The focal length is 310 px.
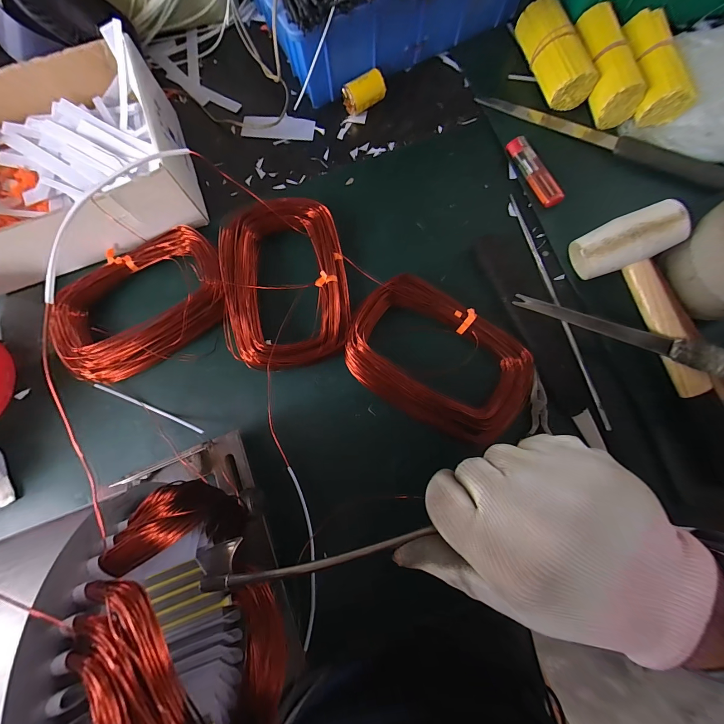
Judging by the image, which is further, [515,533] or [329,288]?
[329,288]

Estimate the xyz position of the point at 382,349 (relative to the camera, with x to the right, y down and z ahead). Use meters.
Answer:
(0.020, -0.013, 0.317)

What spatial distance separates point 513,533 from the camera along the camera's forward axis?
0.144 m

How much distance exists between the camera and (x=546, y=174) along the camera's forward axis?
0.339m

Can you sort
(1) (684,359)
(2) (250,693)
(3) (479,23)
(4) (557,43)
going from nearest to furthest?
(2) (250,693) → (1) (684,359) → (4) (557,43) → (3) (479,23)

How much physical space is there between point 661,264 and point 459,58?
1.124ft

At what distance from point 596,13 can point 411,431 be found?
50.2cm

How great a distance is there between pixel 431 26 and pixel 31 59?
41.7 centimetres

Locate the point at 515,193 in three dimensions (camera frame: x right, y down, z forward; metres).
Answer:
(0.172, -0.190, 0.352)

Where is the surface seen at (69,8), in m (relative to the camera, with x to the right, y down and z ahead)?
(-0.308, -0.371, 0.330)

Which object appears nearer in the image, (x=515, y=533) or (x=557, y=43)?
(x=515, y=533)

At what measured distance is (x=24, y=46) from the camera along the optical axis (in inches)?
12.13

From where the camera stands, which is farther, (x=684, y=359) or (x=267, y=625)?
(x=684, y=359)

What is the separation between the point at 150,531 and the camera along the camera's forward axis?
155 millimetres

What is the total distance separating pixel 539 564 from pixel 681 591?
0.071 m

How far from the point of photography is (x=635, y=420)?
1.025 ft

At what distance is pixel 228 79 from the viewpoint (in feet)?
1.302

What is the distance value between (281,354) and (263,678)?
226mm

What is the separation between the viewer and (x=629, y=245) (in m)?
0.278

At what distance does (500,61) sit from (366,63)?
169 millimetres

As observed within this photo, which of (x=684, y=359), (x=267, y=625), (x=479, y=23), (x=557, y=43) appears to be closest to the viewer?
(x=267, y=625)

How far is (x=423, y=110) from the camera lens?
38.1 centimetres

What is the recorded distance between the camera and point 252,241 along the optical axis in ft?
1.086
